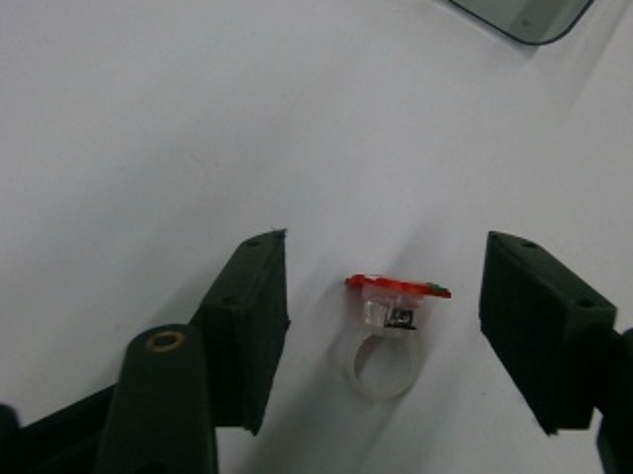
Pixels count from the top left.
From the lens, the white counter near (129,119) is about 145 mm away.
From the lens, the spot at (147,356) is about 64 mm away.
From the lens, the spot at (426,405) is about 120 mm away.
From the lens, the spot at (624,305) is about 135 mm away.
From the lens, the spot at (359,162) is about 146 mm away.
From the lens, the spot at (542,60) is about 170 mm away.
